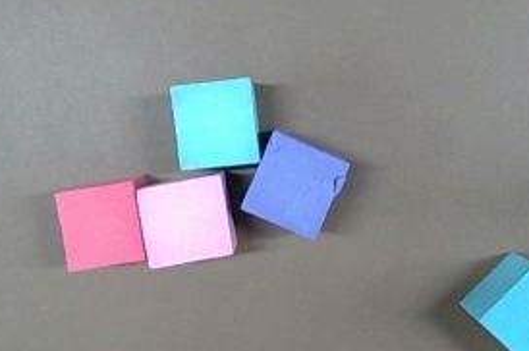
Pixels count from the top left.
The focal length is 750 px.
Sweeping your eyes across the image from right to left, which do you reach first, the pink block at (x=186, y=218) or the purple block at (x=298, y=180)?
the purple block
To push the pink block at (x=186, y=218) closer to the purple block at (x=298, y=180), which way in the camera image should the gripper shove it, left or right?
right
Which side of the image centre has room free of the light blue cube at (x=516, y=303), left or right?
left
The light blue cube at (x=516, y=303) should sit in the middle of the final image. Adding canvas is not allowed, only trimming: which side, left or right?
left
